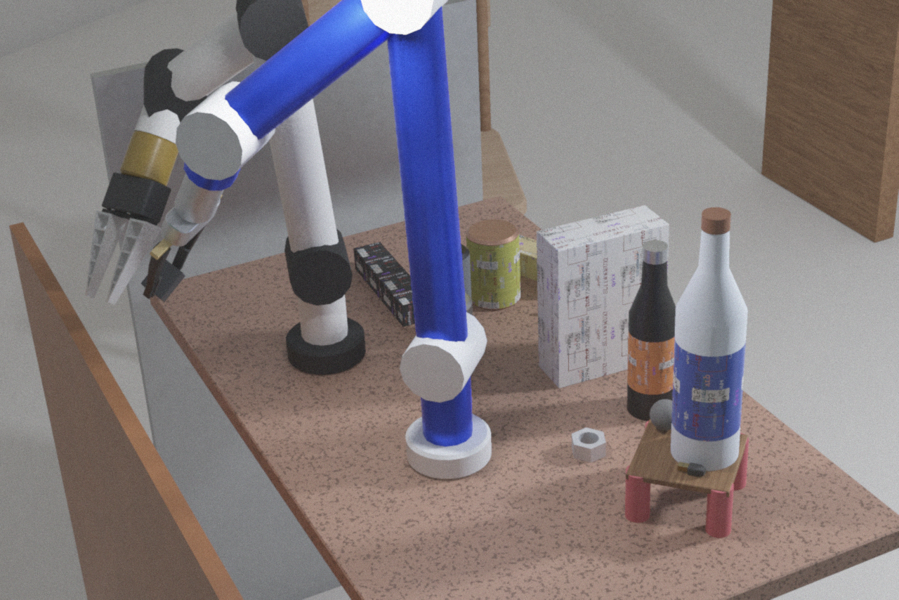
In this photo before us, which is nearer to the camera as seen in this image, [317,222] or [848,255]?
[317,222]

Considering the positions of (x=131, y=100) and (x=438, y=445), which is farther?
(x=131, y=100)

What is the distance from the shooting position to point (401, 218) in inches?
98.50

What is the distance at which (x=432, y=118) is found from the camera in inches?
63.37

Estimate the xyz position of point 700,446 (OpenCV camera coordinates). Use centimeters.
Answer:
(27.7, 16.1, 168.8)

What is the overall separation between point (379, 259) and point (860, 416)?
139.1 cm

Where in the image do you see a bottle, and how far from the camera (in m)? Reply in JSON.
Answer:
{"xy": [651, 335], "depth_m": 1.839}

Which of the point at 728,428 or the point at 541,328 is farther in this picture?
the point at 541,328

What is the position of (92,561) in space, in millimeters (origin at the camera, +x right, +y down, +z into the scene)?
(-528, 387, 2265)

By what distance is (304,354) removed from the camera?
2013mm

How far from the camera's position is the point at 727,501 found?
1.676 m

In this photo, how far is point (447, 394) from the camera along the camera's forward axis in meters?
1.757

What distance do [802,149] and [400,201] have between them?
1.829 meters

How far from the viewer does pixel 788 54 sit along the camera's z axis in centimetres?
394.9

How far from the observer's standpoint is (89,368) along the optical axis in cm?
179.0

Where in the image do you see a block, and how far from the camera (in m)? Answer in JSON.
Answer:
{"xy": [167, 280], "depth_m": 1.853}

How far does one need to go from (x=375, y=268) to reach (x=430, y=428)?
1.452 ft

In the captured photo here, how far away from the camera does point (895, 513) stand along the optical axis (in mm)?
1724

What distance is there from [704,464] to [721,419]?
0.200 ft
